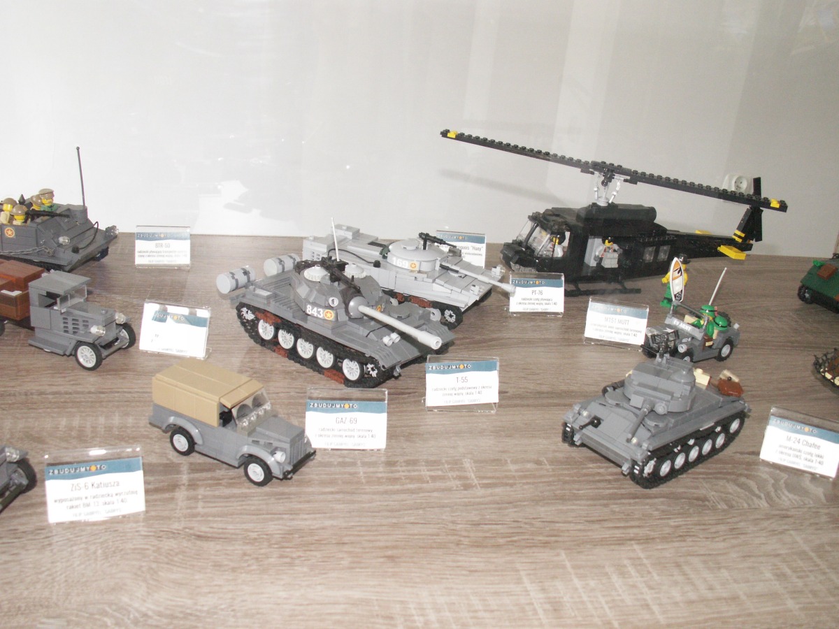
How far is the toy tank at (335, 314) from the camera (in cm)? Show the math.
Opposite edges: (231, 270), (422, 360)
Real span ≈ 16.7 cm
Span in pixels = √((422 − 231)² + (360 − 270)²) = 211 px
Focal length ≈ 850 px
Distance = focal length × real span ÷ span in pixels = 850 × 16.7 ÷ 211 = 67.3 cm
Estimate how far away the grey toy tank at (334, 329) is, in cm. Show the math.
Opposite edges: (217, 277), (453, 340)
Real span ≈ 19.4 cm
Span in pixels = √((453 − 217)² + (340 − 277)²) = 244 px
Distance = focal length × real span ÷ span in pixels = 850 × 19.4 ÷ 244 = 67.6 cm
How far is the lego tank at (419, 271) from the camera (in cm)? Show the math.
Opposite edges: (303, 242), (511, 290)
Real span ≈ 20.2 cm
Span in pixels = √((511 − 303)² + (290 − 242)²) = 213 px
Distance = focal length × real span ÷ span in pixels = 850 × 20.2 ÷ 213 = 80.6 cm
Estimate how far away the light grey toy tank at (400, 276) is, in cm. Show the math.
Opposite edges: (303, 242), (512, 289)
Real span ≈ 20.2 cm
Span in pixels = √((512 − 303)² + (289 − 242)²) = 214 px
Distance = focal length × real span ÷ span in pixels = 850 × 20.2 ÷ 214 = 80.2 cm
